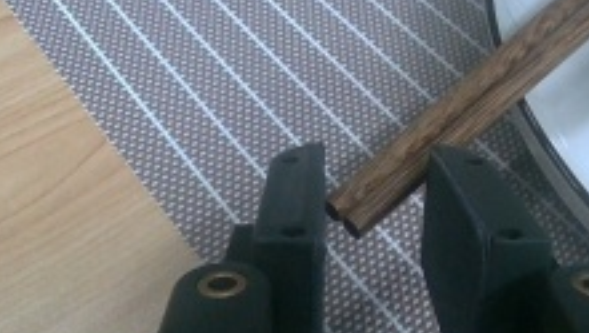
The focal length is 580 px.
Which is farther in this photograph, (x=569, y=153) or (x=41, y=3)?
(x=41, y=3)

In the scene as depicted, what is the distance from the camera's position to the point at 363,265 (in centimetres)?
13.5

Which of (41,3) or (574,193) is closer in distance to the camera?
(574,193)

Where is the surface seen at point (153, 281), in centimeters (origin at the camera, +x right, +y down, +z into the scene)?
(-3.2, 2.6, 13.3)

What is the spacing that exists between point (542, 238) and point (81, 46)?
14.0 cm

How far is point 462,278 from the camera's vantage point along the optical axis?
82mm

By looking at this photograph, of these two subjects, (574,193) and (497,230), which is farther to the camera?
(574,193)

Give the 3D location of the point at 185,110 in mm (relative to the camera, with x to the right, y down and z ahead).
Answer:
(-29, -15, 157)

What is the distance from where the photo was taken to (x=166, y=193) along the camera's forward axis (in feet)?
0.473

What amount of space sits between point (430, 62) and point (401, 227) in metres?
0.054

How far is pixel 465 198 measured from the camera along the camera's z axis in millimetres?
84

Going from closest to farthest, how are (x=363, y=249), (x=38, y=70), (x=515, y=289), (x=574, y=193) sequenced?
(x=515, y=289) → (x=574, y=193) → (x=363, y=249) → (x=38, y=70)

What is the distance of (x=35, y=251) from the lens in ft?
0.447

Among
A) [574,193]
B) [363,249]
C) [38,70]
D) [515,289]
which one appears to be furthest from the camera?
[38,70]

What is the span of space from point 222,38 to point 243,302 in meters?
0.116

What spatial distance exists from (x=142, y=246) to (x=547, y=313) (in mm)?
95

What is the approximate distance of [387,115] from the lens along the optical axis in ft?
0.513

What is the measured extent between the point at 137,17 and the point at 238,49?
0.033 meters

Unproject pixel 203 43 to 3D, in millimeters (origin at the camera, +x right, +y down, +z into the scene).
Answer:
(-26, -35, 169)

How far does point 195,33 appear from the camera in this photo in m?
0.171

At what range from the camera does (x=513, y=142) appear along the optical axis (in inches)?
5.99

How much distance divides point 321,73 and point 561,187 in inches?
2.88

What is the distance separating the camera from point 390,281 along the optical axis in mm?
133
